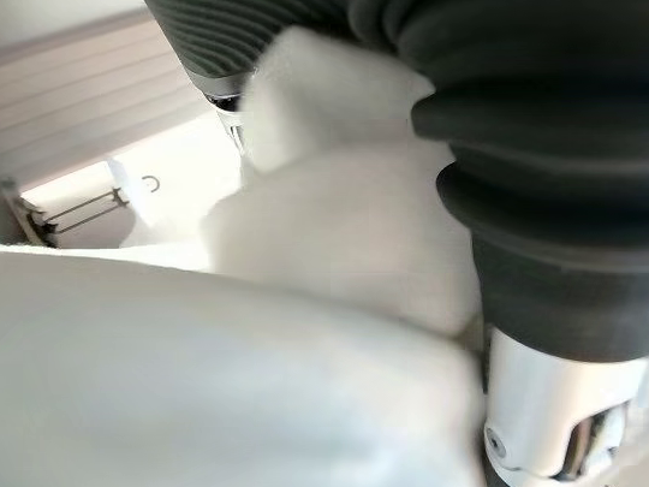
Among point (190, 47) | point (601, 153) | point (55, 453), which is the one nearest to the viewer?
point (601, 153)

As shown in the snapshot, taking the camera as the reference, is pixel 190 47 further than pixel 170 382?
Yes

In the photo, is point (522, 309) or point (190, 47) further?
point (190, 47)

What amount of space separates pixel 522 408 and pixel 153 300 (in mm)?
83

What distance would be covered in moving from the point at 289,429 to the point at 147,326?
0.038 metres

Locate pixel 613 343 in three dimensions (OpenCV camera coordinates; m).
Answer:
(0.049, 0.017, 0.061)

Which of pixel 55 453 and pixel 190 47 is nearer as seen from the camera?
pixel 55 453

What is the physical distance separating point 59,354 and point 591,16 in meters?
0.103

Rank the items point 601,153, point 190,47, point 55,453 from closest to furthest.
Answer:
1. point 601,153
2. point 55,453
3. point 190,47

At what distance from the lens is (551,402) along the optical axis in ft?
0.225

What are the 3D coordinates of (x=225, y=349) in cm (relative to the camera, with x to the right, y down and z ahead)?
(-2.2, 2.3, 8.0)

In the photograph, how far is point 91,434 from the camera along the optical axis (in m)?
0.071

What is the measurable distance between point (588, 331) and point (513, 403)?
2.3 centimetres

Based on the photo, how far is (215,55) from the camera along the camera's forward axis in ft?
0.319

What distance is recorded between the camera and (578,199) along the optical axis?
5.3 cm

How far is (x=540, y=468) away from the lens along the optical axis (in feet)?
0.248

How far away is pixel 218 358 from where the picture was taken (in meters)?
0.080

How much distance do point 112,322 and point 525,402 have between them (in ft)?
0.289

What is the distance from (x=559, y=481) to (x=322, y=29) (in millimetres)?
106

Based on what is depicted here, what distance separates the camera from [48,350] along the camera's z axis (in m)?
0.077

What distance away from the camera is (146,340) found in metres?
0.081

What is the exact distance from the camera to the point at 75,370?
0.076 metres

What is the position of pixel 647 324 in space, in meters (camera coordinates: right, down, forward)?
(0.053, 0.013, 0.059)
